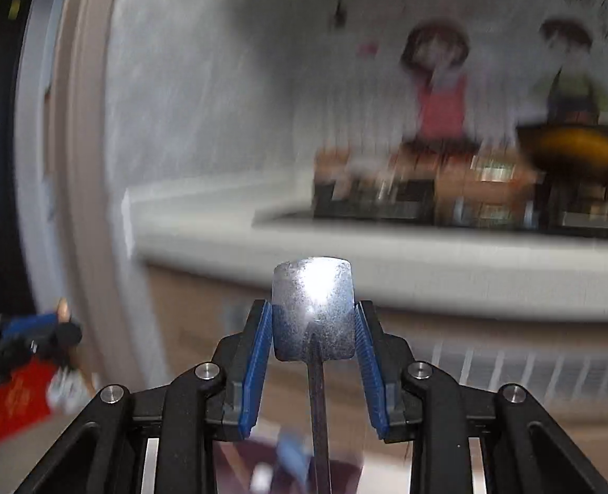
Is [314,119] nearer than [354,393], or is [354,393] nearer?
[354,393]

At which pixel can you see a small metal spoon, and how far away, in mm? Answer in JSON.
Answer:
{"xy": [312, 307], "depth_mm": 125}

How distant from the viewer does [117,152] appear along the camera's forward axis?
18.70 inches

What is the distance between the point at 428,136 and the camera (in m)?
0.77

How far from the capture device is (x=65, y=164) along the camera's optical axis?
40.8 cm

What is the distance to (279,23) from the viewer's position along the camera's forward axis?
32.39 inches

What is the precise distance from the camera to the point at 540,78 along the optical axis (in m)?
0.58

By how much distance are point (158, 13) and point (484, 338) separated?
0.76 metres

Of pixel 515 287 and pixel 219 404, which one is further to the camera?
pixel 515 287

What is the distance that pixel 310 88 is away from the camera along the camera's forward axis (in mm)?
900

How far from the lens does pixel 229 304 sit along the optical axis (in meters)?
0.46

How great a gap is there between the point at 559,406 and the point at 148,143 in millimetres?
754

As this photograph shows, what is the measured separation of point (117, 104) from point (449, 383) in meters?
0.60

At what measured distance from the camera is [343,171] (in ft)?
3.00

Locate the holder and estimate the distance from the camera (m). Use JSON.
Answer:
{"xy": [288, 467], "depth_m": 0.311}

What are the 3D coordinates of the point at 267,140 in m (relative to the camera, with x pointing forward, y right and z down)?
(0.858, -0.103, -0.292)

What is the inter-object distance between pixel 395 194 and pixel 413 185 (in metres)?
0.04

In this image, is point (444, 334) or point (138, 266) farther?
point (138, 266)

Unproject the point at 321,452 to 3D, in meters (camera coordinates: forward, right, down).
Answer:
(0.102, 0.006, 0.076)
